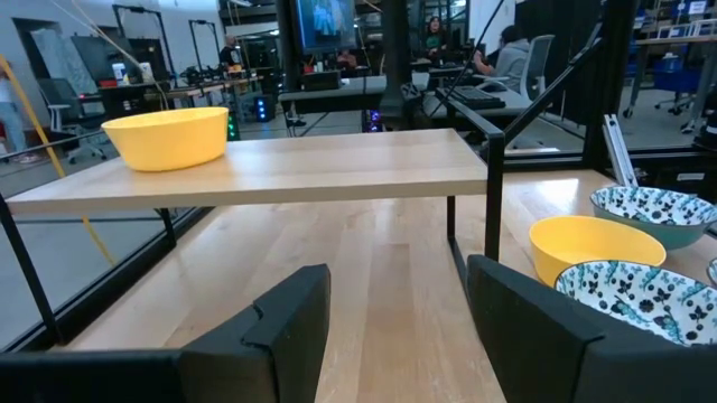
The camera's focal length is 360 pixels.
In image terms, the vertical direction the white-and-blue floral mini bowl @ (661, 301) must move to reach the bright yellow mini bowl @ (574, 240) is up.
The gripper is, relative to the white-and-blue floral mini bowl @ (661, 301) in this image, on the left.
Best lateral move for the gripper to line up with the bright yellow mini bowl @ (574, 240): right.
